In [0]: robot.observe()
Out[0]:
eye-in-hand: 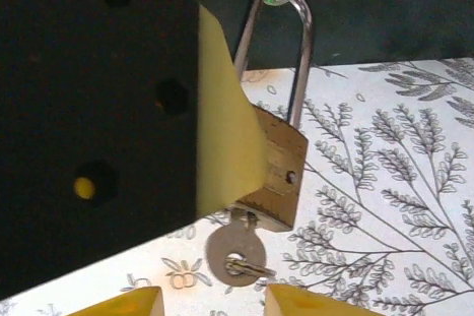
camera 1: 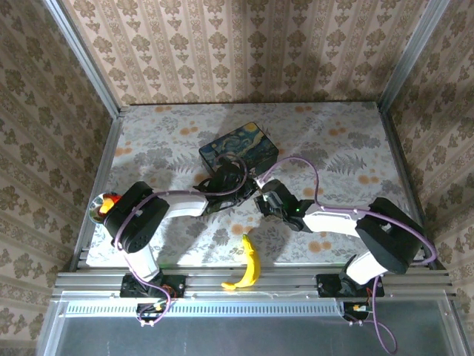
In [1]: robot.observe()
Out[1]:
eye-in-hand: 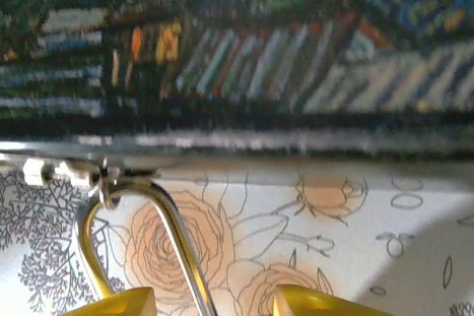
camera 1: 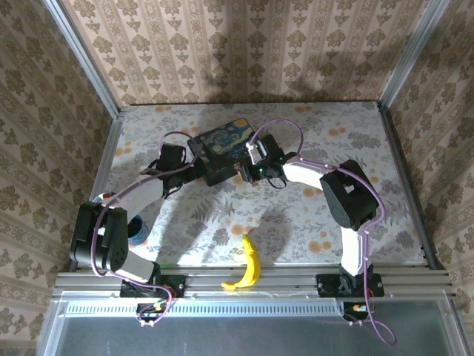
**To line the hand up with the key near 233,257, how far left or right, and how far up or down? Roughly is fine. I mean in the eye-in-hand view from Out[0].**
5 millimetres right, then 10 millimetres up.

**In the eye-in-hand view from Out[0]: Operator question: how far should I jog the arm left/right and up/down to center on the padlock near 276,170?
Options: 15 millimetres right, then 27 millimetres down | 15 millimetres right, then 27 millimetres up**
15 millimetres right, then 27 millimetres up

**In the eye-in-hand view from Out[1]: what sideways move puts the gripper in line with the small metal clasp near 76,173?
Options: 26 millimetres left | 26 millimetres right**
26 millimetres left

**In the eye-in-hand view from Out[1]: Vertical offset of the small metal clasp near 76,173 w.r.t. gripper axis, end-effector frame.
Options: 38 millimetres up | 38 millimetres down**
38 millimetres up

